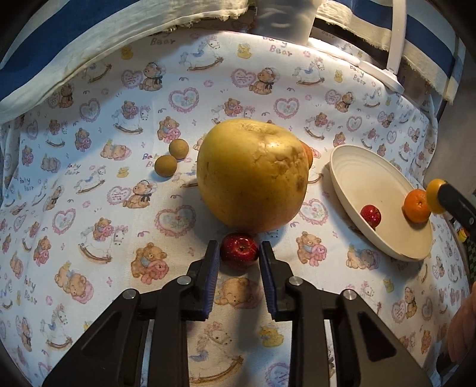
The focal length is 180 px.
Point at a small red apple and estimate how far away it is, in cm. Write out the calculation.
Location: (238, 249)
Edges: (238, 269), (239, 232)
Span in the image = √((239 - 238)² + (269 - 232)²) = 37 px
True span ≈ 2.5 cm
Depth = focal length × true span / span in the image = 180 × 2.5 / 37 = 12.2 cm
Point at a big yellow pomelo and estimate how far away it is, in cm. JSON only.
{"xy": [252, 165], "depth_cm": 10.2}
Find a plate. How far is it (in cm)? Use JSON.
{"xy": [362, 176], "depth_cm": 21.5}
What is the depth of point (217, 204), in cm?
12.1
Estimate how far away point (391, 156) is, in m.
0.287
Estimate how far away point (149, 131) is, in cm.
20.2
